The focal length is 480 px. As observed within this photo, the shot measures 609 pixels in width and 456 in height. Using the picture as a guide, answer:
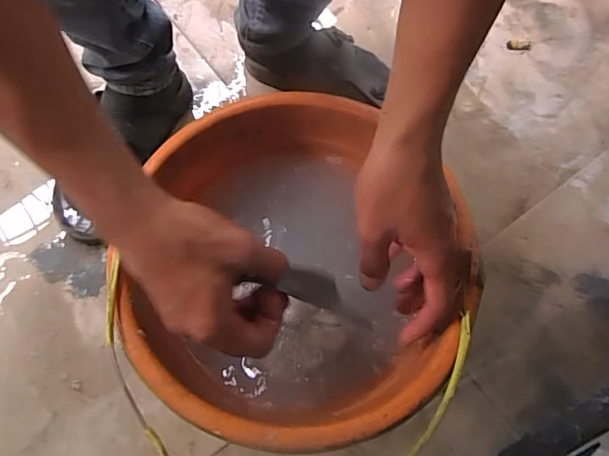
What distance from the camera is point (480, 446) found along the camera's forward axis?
0.490m

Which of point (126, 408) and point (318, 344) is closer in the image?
point (318, 344)

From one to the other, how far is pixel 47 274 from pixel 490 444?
521 mm

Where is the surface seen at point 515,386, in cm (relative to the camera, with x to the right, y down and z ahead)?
(22.3, 16.8, 51.0)

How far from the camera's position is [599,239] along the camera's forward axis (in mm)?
603

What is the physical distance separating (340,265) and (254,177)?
0.381ft

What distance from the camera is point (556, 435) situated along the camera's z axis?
0.386 meters

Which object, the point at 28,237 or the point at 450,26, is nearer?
the point at 450,26

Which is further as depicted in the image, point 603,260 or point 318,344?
point 603,260

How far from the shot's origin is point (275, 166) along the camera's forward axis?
463 millimetres

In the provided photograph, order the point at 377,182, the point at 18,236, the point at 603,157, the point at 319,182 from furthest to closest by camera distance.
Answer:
the point at 603,157 → the point at 18,236 → the point at 319,182 → the point at 377,182

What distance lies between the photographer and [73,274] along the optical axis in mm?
568

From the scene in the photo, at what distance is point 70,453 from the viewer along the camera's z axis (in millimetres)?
489

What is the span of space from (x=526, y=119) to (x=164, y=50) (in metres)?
0.481

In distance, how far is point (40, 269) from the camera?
1.861 feet

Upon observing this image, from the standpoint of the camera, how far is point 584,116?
2.205 ft

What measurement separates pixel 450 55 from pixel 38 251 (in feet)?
1.696

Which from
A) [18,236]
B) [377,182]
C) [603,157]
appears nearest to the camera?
[377,182]

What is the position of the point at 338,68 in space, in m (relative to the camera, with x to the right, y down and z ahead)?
(0.043, -0.200, 0.608)

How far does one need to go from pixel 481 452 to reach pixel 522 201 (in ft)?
1.022

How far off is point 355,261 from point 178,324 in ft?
0.653

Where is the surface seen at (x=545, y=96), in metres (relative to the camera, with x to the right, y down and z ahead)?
(0.339, -0.185, 0.682)

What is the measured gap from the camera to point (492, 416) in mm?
501
